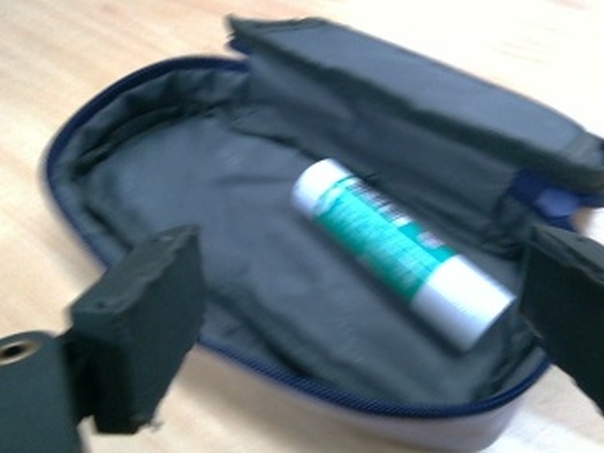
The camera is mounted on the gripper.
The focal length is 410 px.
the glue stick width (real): 0.026 meters
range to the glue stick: 0.146 meters
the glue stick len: 0.098 meters
